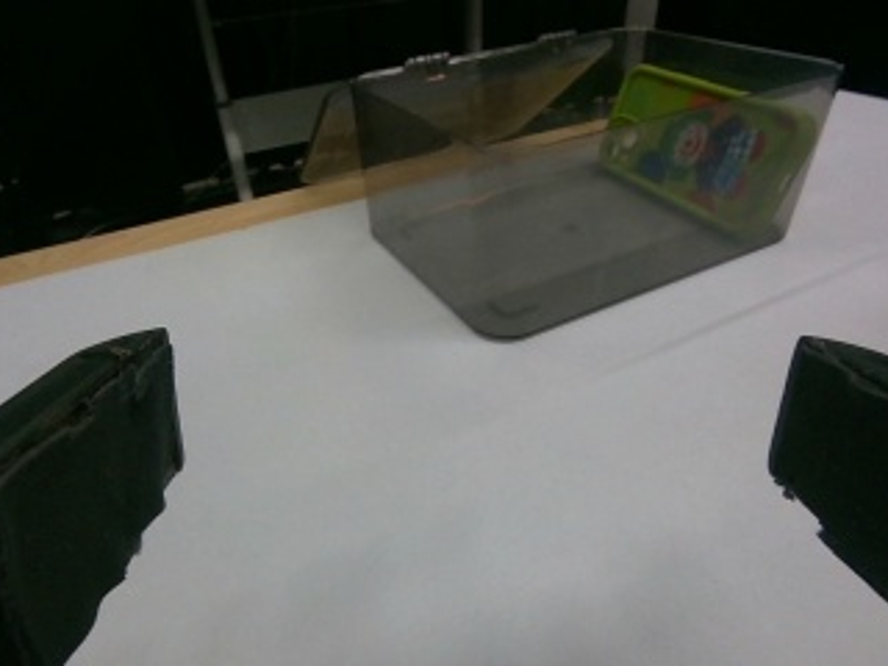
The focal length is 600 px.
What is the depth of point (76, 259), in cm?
44.5
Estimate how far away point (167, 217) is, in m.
1.651
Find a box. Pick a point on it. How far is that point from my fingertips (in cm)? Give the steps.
Where the fingertips would meet: at (470, 373), depth ≈ 11.4 cm
Box: at (584, 159), depth ≈ 26.3 cm
Ahead = object depth − fingertip depth = 26.3 − 11.4 = 14.9 cm
Right of the fingertips ≈ 6.3 cm
Down from the fingertips ≈ -8.4 cm
Straight-line distance = √(ahead² + right² + down²) = √(14.9² + 6.3² + (-8.4)²) = 18.2 cm
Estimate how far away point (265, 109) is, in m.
1.648
